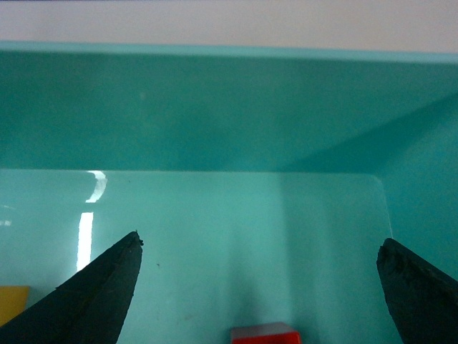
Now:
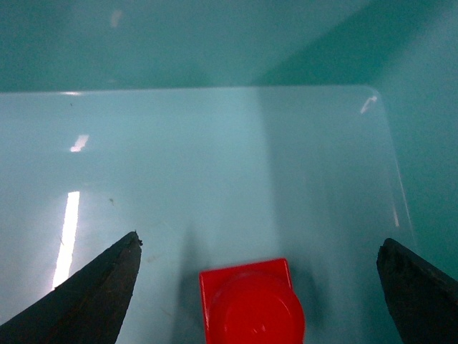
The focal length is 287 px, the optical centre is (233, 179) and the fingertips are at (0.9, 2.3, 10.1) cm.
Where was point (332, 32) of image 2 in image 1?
[343, 143]
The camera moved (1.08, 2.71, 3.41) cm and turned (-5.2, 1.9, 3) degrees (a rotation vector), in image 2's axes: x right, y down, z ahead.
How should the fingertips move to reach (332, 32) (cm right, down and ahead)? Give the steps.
In image 1: (343, 143)
Lens distortion: small
Corrected for the turn = (343, 143) rotated by (5.2, -1.9, -3) degrees = (331, 111)
Shift in y = 111 - 32 = 79 px
Pixels from centre = 111 - 179 = -68 px
Depth = (focal length × move down - pixels from centre × move ahead) / shift = (287 × 2.71 - (-68) × 3.41) / 79 = (777.77 - (-231.88)) / 79 = 1009.65 / 79 = 12.8 cm
Right of the camera ≈ 4.5 cm
Down from the camera ≈ -6.7 cm
Offset = (right, down, depth) - fingertips = (4.5, -6.7, 12.8) - (0.9, 2.3, 10.1) = (3.6, -9.0, 2.7) cm
Would the fingertips close on that exact spot? no
